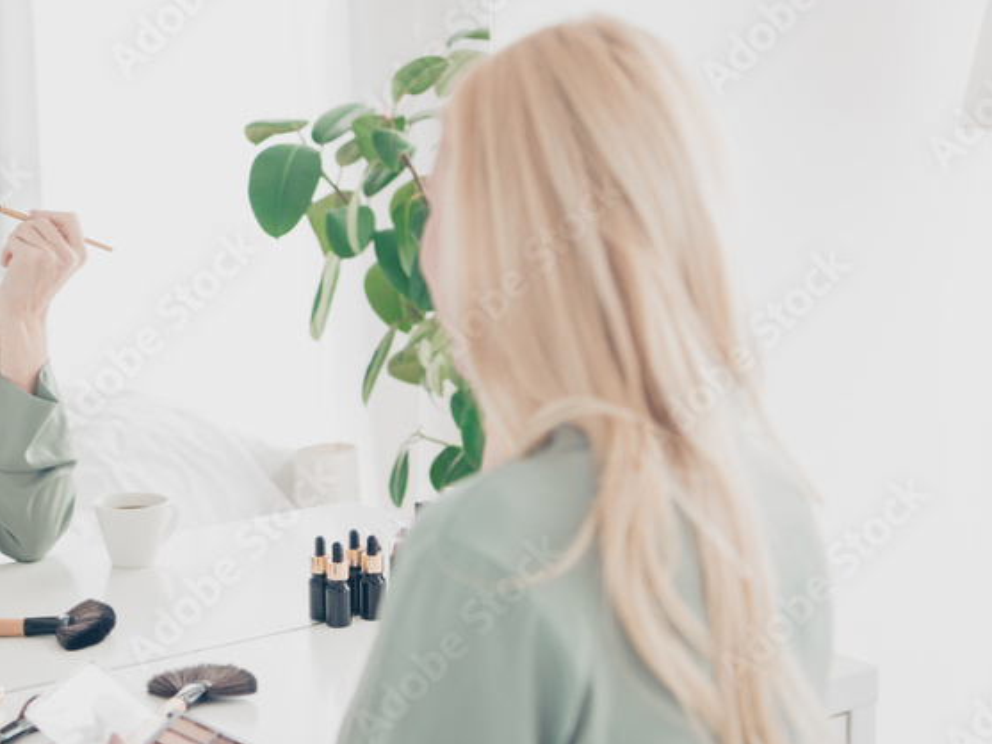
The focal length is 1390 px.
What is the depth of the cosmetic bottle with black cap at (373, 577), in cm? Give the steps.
Edges: (373, 535), (372, 621)
Physical size across the view ≈ 8.6 cm
Size in the image = √((373 - 372)² + (621 - 535)²) = 86 px
Distance = focal length × physical size / size in the image = 1390 × 8.6 / 86 = 139.0 cm
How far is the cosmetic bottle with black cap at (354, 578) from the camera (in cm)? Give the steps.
Edges: (354, 529), (355, 616)
Physical size across the view ≈ 8.7 cm
Size in the image = √((355 - 354)² + (616 - 529)²) = 87 px
Distance = focal length × physical size / size in the image = 1390 × 8.7 / 87 = 139.0 cm
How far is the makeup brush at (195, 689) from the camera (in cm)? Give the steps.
Edges: (152, 694), (246, 669)
Physical size across the view ≈ 8.5 cm
Size in the image = √((246 - 152)² + (694 - 669)²) = 97 px
Distance = focal length × physical size / size in the image = 1390 × 8.5 / 97 = 121.8 cm
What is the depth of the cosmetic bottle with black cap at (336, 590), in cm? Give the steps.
Edges: (338, 542), (338, 628)
Physical size across the view ≈ 8.5 cm
Size in the image = 628 - 542 = 86 px
Distance = focal length × physical size / size in the image = 1390 × 8.5 / 86 = 137.4 cm
